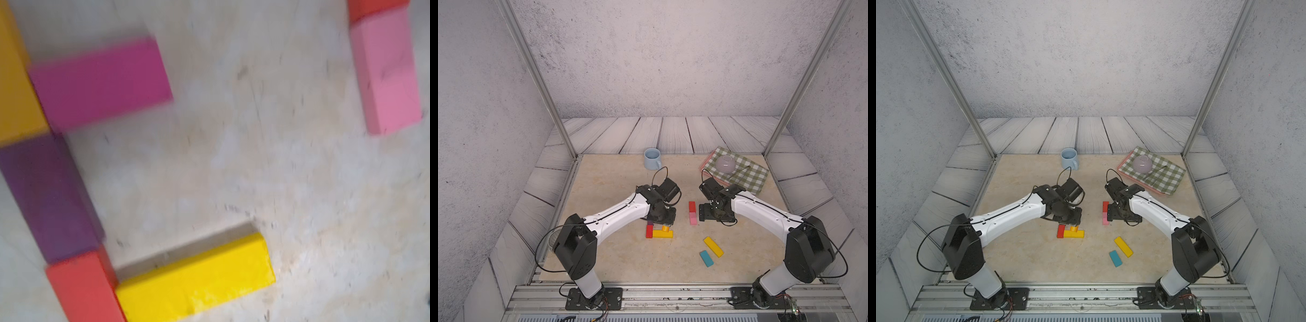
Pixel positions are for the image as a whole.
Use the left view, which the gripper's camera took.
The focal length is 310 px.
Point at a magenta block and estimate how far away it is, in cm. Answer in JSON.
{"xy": [100, 82], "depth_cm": 14.7}
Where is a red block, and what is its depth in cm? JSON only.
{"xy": [87, 303], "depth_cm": 17.1}
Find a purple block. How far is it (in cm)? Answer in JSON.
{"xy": [48, 196], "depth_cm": 15.5}
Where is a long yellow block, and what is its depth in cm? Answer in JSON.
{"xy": [194, 285], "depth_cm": 18.1}
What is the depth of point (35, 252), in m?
0.17
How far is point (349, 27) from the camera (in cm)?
17.7
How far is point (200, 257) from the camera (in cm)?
18.0
